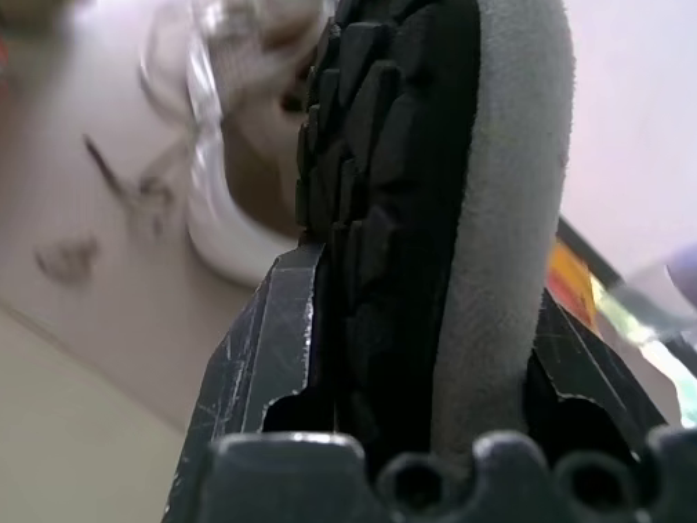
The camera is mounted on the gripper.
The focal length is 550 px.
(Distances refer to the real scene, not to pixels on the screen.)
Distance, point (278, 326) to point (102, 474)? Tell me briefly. Around 7.1 inches, point to point.
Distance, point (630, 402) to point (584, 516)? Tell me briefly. Around 0.6 inches, point to point.
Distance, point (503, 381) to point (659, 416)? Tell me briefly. Around 0.7 inches, point to point.
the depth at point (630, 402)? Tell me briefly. Depth: 2.5 inches.
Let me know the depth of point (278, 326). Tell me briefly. Looks like 2.8 inches.
